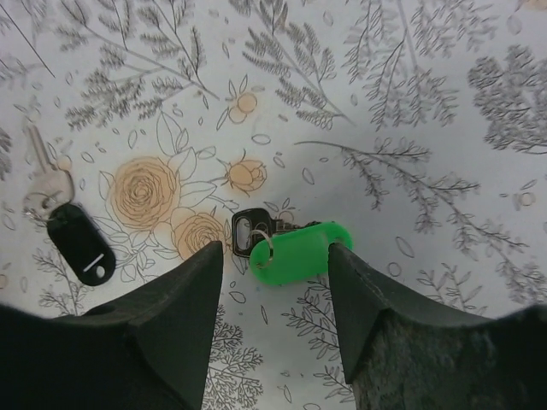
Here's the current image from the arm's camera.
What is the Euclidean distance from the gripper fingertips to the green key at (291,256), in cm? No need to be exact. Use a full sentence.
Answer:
Right now, the green key at (291,256) is 1 cm from the gripper tips.
